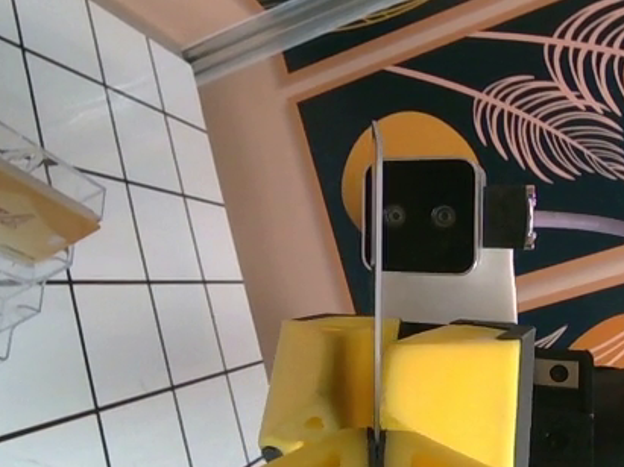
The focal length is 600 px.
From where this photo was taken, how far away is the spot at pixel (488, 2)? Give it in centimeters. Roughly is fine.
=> It's about 74 centimeters away.
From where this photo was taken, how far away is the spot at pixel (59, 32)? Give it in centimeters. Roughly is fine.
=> It's about 57 centimeters away.
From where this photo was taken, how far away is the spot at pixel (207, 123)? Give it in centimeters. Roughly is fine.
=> It's about 86 centimeters away.
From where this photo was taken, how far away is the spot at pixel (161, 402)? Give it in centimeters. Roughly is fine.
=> It's about 54 centimeters away.
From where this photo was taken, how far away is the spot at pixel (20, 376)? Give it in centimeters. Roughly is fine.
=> It's about 41 centimeters away.
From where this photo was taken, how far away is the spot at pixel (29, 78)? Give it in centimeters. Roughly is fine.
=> It's about 51 centimeters away.
